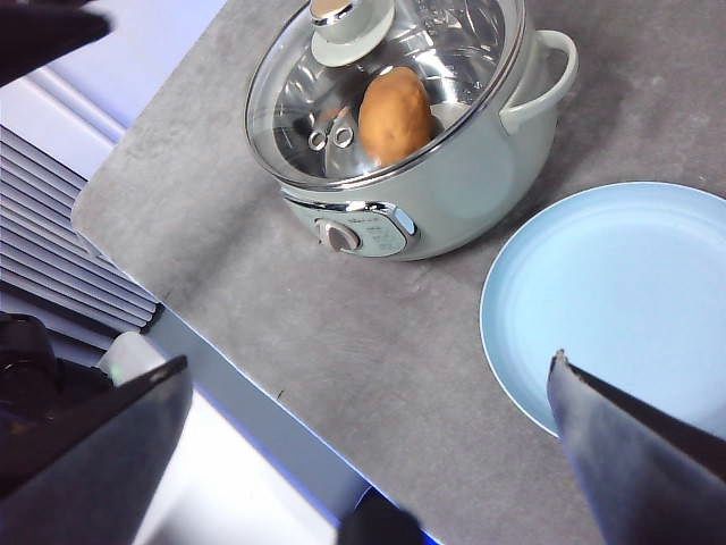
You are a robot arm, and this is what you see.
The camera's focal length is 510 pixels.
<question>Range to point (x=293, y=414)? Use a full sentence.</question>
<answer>The distance from the camera to point (x=293, y=414) is 460 millimetres.</answer>
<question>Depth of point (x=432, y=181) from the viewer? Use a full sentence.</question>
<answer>The range from the camera to point (x=432, y=181) is 358 millimetres.</answer>
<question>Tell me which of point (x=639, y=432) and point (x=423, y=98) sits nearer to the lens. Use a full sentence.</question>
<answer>Weighing point (x=639, y=432) against point (x=423, y=98) for camera distance, the nearer is point (x=639, y=432).</answer>
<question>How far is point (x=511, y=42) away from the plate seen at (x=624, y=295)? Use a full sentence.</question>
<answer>The distance from point (x=511, y=42) to the plate seen at (x=624, y=295) is 196 millimetres.</answer>
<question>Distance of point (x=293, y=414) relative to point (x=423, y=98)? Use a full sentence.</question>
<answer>The distance of point (x=423, y=98) from point (x=293, y=414) is about 298 millimetres.</answer>
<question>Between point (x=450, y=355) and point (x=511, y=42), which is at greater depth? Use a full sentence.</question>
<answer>As for point (x=450, y=355) and point (x=511, y=42), the farther away is point (x=450, y=355).</answer>
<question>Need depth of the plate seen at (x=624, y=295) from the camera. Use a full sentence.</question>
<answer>Measured from the camera, the plate seen at (x=624, y=295) is 374 millimetres away.</answer>
